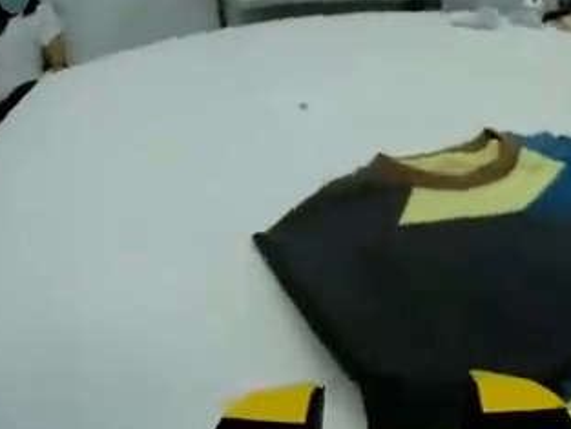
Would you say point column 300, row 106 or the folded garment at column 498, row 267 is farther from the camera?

point column 300, row 106

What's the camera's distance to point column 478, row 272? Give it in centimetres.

18.7 cm

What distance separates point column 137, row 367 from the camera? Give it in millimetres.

176 mm

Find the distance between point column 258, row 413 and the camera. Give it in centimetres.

9.1 cm

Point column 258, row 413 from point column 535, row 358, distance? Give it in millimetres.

129 mm

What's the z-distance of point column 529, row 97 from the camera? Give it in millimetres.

398 mm

